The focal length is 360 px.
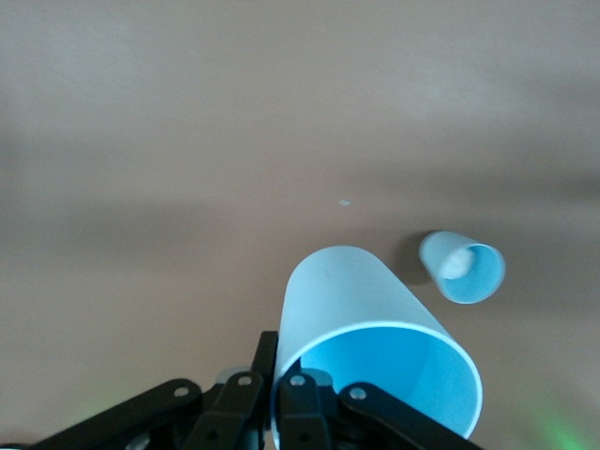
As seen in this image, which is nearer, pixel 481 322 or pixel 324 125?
pixel 324 125

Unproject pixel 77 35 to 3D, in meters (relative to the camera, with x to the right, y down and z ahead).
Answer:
(-0.239, -0.205, 0.382)

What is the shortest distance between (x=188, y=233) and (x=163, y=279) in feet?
0.240

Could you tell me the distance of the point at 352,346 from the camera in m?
0.208

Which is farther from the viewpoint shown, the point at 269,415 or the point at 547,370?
the point at 547,370

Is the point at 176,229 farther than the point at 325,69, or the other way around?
the point at 176,229

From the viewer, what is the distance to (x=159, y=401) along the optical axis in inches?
4.13

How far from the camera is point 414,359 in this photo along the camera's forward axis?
178mm

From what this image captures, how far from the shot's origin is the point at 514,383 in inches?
22.80

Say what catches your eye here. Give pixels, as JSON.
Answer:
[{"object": "light blue cup", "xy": [376, 328]}]

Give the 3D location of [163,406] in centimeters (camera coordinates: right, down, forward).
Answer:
(-4.0, 5.0, 10.3)

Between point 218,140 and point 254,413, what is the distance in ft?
1.210

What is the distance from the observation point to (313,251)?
1.572 feet

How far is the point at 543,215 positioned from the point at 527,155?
90 millimetres

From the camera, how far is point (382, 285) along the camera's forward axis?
0.149 m

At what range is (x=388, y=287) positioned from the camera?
14.8 centimetres

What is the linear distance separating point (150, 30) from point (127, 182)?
0.559 ft

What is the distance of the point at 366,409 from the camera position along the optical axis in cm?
10.2
